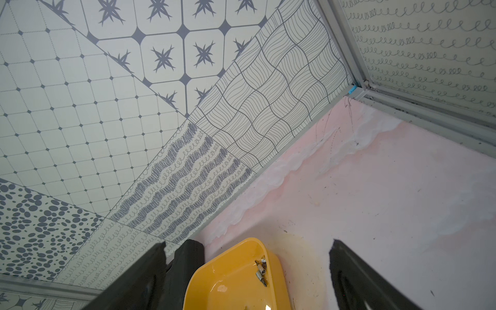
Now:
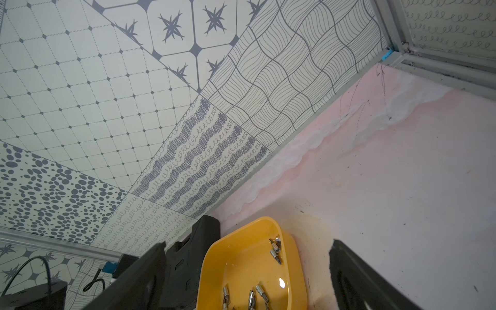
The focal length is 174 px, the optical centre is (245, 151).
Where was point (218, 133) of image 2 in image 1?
[204, 155]
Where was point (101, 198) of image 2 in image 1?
[73, 226]
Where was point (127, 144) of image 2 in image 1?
[109, 167]
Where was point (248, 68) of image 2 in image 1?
[234, 96]
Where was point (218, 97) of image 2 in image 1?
[205, 122]
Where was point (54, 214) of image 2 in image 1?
[14, 246]
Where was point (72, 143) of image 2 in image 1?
[47, 166]
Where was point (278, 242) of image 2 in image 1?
[264, 263]
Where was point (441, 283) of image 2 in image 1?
[406, 290]
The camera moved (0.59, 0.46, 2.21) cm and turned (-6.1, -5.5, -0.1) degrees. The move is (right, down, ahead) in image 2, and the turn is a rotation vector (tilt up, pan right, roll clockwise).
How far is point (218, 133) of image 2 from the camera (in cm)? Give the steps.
Same point in image 1: (204, 155)
Lens distortion: small
With the camera's turn undone = (204, 155) rotated by (6.1, 5.5, 0.1) degrees = (221, 136)
Shift in x = 221 - 218 = 3 px, too small to triangulate
Estimated depth: about 49.2 cm
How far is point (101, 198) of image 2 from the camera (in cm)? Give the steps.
Same point in image 1: (73, 226)
Lens distortion: small
With the camera's turn undone = (73, 226) rotated by (6.1, 5.5, 0.1) degrees = (108, 200)
Shift in x = 108 - 101 = 7 px, too small to triangulate
Estimated depth: about 58.0 cm
